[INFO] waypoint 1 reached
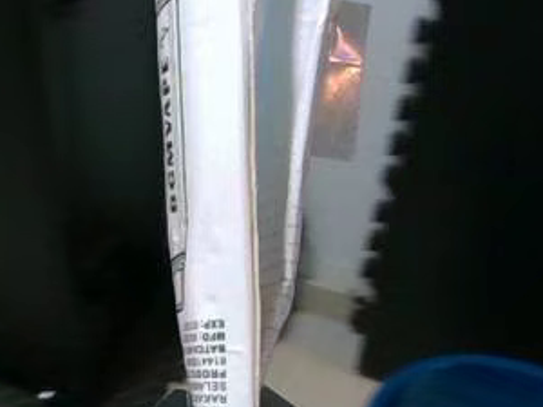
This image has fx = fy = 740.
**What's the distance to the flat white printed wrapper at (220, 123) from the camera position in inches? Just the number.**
3.5

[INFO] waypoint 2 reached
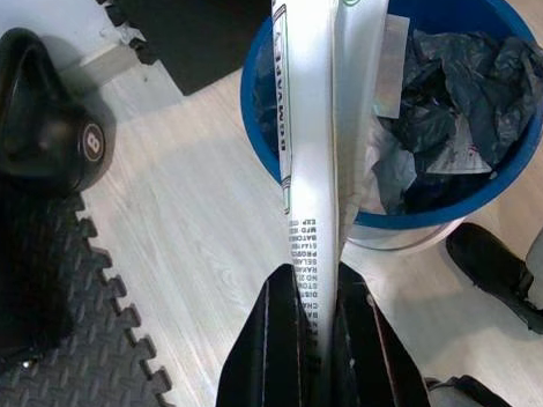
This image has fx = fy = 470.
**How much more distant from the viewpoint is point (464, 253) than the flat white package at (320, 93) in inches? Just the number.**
23.0

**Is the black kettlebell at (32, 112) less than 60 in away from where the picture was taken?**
Yes

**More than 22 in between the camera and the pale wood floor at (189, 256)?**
Yes

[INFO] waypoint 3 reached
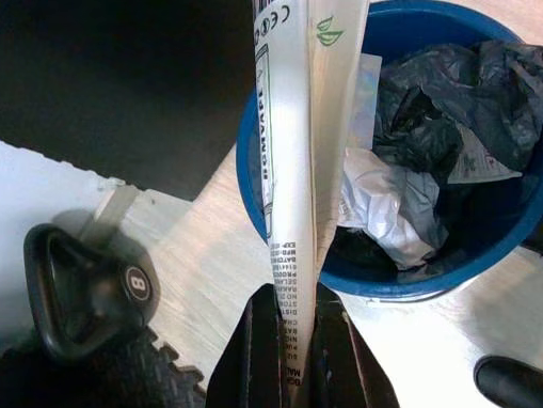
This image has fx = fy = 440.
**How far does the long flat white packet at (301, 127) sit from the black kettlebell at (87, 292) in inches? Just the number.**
26.7

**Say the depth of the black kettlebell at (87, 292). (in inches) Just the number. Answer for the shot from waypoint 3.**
26.3

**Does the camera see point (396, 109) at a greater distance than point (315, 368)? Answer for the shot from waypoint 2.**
Yes

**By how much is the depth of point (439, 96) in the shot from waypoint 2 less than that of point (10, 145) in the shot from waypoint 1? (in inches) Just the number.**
10.4

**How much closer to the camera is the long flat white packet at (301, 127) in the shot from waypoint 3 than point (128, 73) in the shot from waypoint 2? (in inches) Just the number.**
29.9

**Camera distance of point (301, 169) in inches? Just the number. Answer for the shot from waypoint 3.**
3.0

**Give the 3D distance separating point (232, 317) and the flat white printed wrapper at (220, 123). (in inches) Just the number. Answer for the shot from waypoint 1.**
0.9

